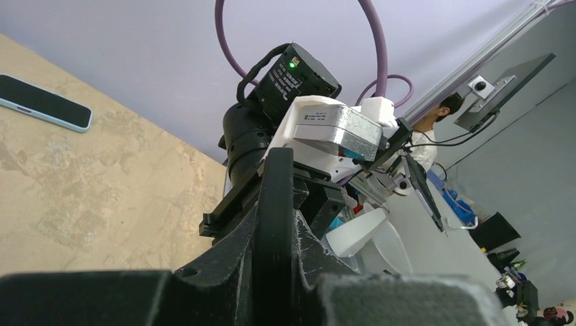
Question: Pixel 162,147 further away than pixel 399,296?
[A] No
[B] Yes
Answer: B

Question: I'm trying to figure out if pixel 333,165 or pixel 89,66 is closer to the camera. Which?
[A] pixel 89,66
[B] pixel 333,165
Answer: B

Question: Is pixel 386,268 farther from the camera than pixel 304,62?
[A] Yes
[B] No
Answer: A

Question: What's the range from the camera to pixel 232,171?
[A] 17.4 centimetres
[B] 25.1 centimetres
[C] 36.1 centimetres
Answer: B

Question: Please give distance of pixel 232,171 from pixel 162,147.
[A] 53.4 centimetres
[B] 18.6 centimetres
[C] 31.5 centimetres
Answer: A

